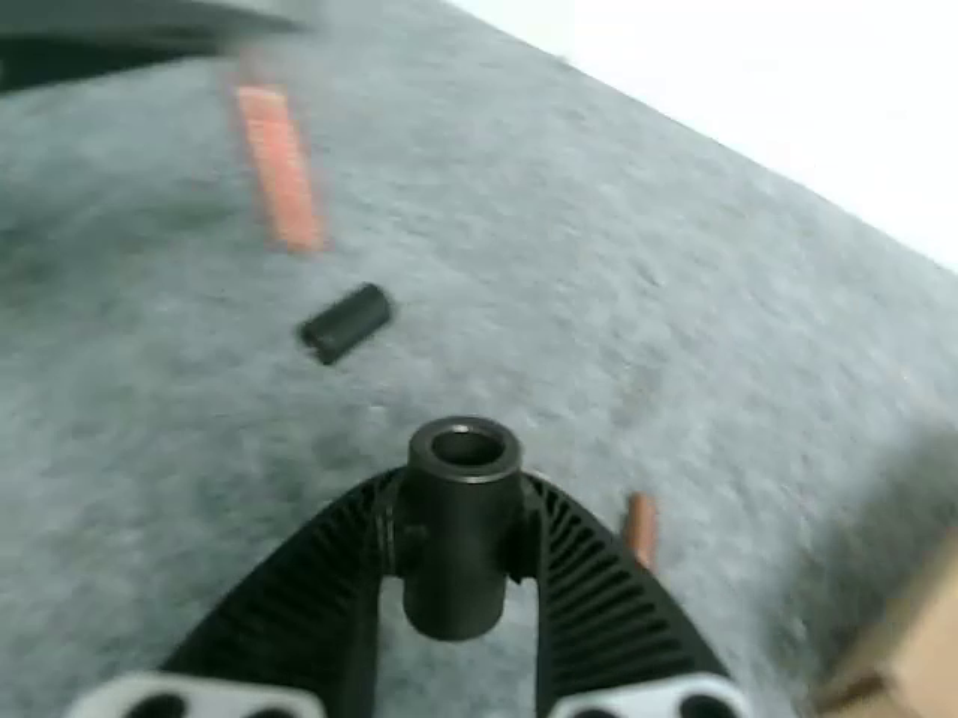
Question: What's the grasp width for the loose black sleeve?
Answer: about 0.017 m

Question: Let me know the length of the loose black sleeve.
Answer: about 0.034 m

